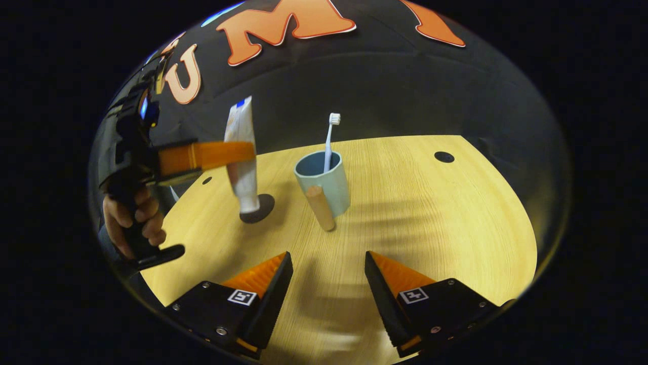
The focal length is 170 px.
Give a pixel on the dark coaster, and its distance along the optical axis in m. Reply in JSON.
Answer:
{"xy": [265, 205], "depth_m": 0.336}

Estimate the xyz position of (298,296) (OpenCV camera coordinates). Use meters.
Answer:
(-0.036, 0.167, 0.169)

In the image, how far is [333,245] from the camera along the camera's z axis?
0.740 feet

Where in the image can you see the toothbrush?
(329, 141)

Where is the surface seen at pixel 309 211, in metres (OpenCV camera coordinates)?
(-0.028, 0.051, 0.291)

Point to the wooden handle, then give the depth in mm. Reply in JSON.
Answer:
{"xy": [320, 208], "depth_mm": 200}

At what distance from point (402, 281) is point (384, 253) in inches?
4.32

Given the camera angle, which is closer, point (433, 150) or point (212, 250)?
point (212, 250)

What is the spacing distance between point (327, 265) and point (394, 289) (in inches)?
5.30

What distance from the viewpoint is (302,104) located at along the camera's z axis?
1.253 feet

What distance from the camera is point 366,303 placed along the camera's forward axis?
143 millimetres

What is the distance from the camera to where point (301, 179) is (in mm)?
218

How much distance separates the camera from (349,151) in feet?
1.373

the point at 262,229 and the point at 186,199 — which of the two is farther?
the point at 186,199

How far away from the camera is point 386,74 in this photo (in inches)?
10.84

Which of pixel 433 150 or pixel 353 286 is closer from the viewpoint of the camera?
pixel 353 286

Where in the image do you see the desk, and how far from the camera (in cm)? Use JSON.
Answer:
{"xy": [445, 228], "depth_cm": 18.7}

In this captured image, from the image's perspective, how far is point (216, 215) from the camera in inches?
13.83

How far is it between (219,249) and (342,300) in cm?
26.3

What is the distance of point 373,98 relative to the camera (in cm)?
33.8

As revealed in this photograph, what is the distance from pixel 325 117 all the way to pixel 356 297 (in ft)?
1.479

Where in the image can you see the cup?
(324, 185)
